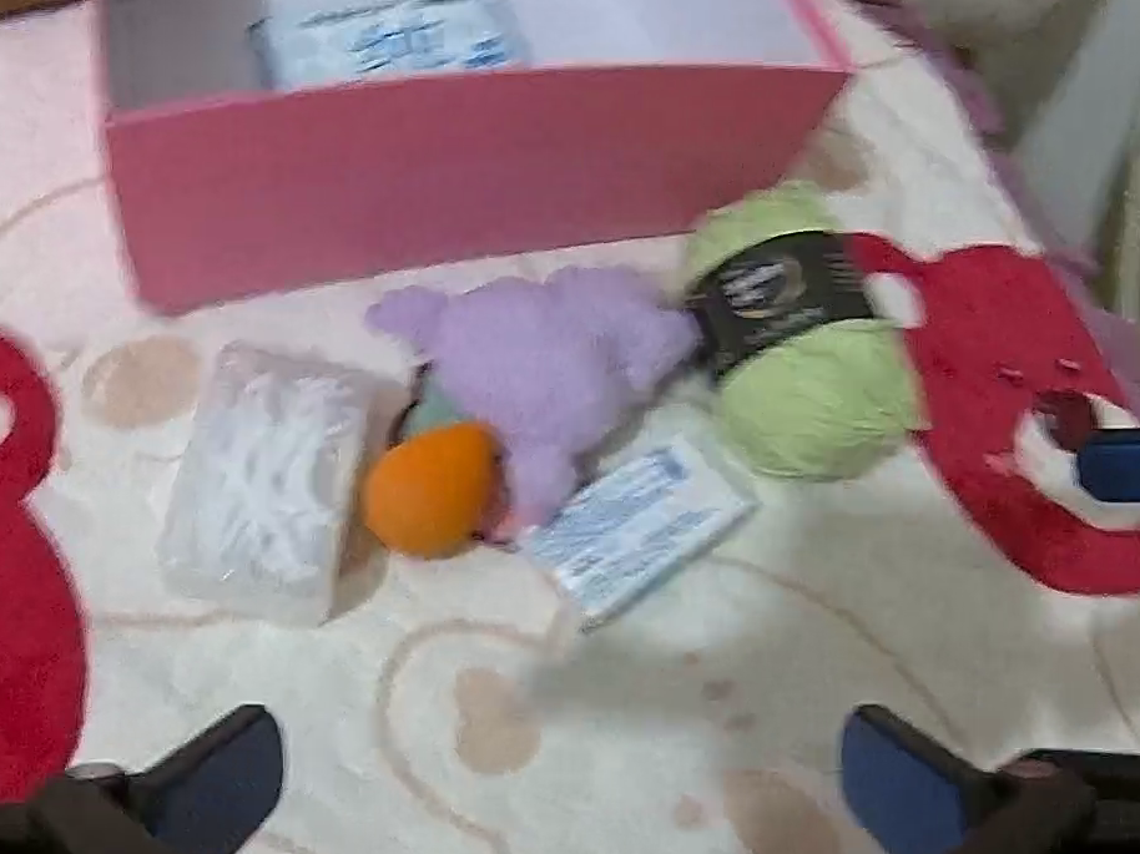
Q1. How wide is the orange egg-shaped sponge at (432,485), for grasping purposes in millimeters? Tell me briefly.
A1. 47 millimeters

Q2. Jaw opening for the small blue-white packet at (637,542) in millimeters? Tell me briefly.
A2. Maybe 44 millimeters.

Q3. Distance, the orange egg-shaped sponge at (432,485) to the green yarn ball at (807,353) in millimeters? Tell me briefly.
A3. Roughly 149 millimeters in a straight line.

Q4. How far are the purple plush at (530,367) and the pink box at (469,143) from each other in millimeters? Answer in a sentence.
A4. It's about 85 millimeters.

